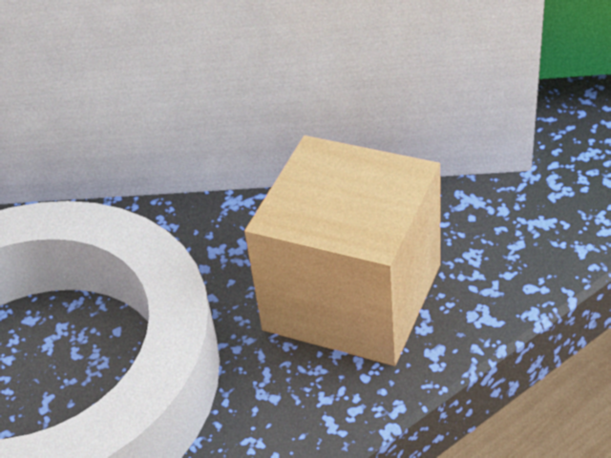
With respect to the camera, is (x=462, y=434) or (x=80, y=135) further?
(x=80, y=135)

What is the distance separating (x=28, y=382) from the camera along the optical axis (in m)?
0.343

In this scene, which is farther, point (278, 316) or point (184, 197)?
point (184, 197)

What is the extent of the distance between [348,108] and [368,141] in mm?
16

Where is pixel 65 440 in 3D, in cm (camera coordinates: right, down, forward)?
(-6.4, 5.6, 29.7)

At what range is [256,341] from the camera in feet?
1.139

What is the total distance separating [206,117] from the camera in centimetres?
37.5

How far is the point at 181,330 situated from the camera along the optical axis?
321 millimetres

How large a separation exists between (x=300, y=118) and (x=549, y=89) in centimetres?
10.7

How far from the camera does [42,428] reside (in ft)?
1.084

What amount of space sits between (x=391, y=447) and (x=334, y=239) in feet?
0.207

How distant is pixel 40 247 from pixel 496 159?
0.517 ft

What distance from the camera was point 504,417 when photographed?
127.2cm

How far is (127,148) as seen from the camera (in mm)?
385

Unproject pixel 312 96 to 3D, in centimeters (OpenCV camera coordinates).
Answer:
(0.2, -4.4, 36.9)

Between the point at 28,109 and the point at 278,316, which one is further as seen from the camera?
the point at 28,109

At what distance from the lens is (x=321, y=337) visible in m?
0.340
